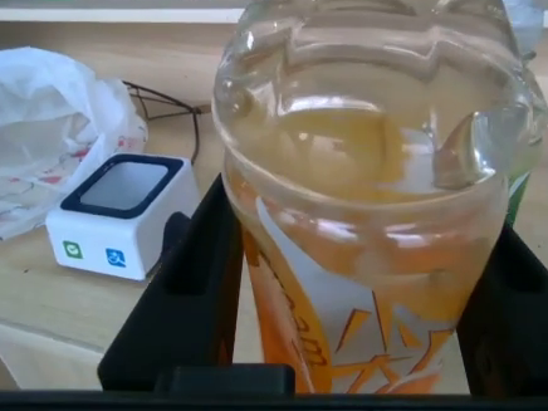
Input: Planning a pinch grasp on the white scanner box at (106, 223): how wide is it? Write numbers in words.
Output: Thirteen centimetres.
